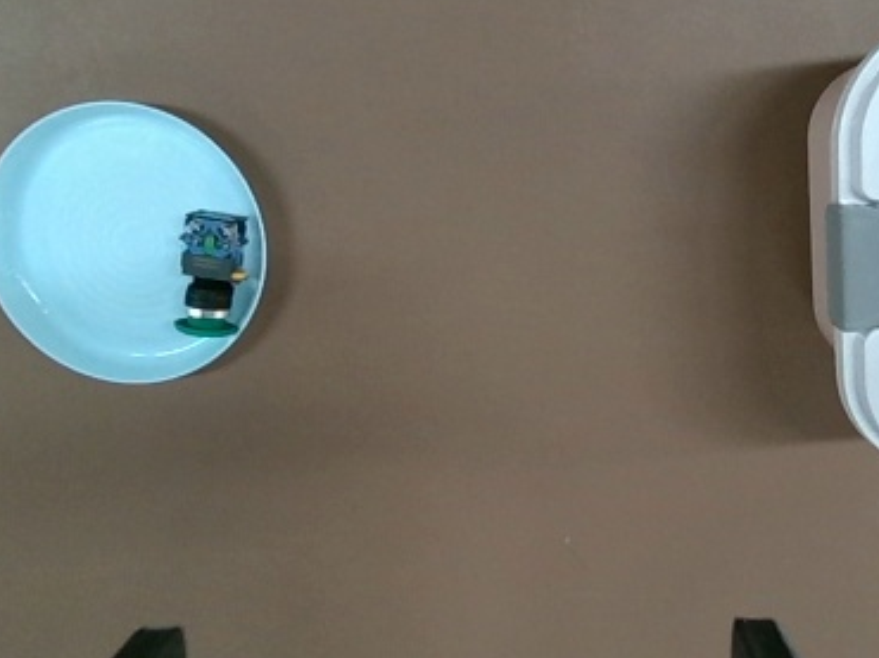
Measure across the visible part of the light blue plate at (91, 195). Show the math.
True span ≈ 18.4 cm
Opposite edges: (122, 103), (122, 381)
Apparent span = 381 − 103 = 278 px
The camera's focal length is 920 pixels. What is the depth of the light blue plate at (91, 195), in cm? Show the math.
Depth = focal length × true span ÷ apparent span = 920 × 18.4 ÷ 278 = 60.9 cm
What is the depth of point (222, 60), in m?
0.59
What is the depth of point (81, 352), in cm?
61.8
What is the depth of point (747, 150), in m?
0.60
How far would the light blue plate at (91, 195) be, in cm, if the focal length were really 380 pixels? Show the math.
Depth = focal length × true span ÷ apparent span = 380 × 18.4 ÷ 278 = 25.2 cm
